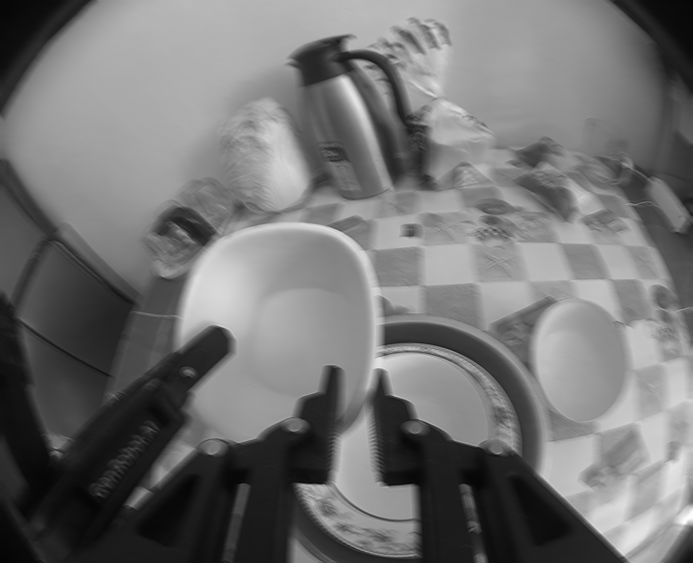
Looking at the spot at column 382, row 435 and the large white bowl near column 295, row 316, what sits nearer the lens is the spot at column 382, row 435.
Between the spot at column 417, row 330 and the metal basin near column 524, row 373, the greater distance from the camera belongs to the spot at column 417, row 330.
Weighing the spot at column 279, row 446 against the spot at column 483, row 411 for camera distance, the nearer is the spot at column 279, row 446.
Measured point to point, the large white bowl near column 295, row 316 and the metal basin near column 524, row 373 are 182 mm apart.
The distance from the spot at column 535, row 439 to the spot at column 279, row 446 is 193 mm.
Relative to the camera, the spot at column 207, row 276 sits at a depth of 140 mm.
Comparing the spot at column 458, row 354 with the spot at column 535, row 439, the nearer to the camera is the spot at column 535, row 439.
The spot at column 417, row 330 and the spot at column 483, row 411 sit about 92 mm from each other.
